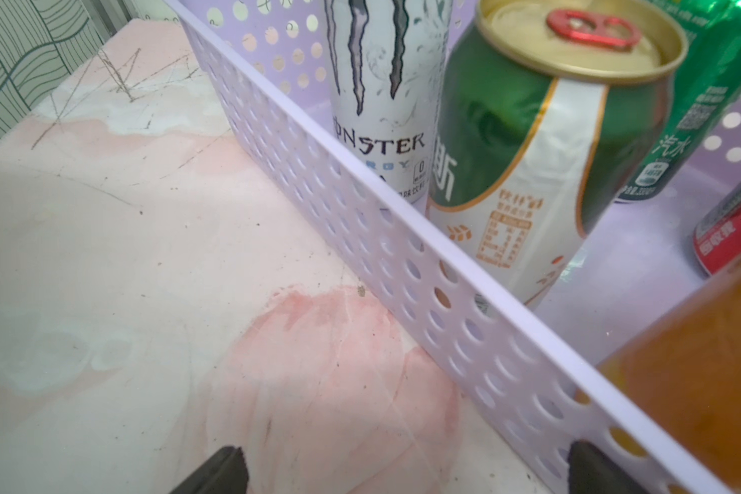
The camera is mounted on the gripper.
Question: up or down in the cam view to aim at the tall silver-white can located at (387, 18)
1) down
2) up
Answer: 2

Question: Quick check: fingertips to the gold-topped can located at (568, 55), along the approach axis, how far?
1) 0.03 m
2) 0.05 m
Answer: 1

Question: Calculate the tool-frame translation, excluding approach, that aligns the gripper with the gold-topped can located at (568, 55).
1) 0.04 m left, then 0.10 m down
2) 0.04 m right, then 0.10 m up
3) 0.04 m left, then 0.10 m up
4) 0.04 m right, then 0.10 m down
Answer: 2

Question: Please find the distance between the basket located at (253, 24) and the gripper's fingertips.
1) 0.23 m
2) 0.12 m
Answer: 1

